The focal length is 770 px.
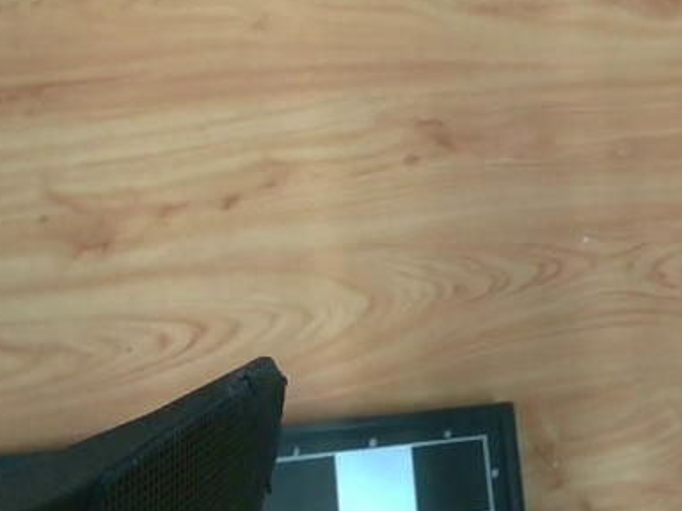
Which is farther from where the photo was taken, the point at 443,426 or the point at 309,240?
the point at 309,240

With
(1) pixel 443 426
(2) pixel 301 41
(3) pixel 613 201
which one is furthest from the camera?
(2) pixel 301 41

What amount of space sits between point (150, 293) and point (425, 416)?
0.498 ft

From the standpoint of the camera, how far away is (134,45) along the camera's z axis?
1.445 ft

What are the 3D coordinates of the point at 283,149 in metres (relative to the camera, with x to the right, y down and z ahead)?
(-0.028, -0.055, 0.421)

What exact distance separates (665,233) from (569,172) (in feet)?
0.204

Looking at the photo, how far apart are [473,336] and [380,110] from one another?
13.1cm

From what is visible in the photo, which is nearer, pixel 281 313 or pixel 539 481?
pixel 539 481

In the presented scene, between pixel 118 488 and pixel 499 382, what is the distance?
312 mm

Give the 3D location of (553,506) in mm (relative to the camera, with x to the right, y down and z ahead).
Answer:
(106, 127, 370)

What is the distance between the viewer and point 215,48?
0.436 meters

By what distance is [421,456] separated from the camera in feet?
1.190

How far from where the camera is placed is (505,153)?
0.410 meters

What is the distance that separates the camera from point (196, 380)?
1.315ft

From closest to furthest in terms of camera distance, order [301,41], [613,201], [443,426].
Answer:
[443,426] < [613,201] < [301,41]

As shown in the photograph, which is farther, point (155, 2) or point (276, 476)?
point (155, 2)

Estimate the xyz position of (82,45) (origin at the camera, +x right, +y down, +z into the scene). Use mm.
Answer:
(-131, -110, 443)

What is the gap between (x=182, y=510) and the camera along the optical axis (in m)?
0.110

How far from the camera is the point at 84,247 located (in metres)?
0.420

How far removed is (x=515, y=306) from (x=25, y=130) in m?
0.266

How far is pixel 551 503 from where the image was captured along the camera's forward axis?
0.371 meters

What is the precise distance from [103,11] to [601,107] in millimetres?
271

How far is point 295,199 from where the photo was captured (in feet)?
1.362
